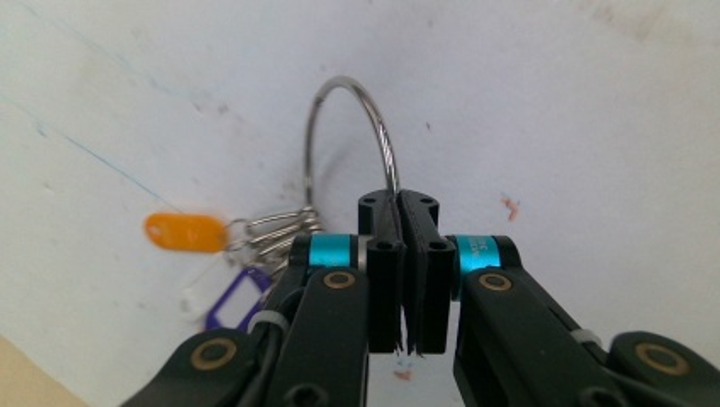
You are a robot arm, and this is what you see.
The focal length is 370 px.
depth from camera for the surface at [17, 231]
0.221 metres.
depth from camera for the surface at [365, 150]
0.181 metres.
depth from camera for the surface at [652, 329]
0.165 metres.
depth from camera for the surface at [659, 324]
0.165 metres.
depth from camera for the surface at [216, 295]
0.201 metres.
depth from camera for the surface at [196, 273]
0.202 metres.
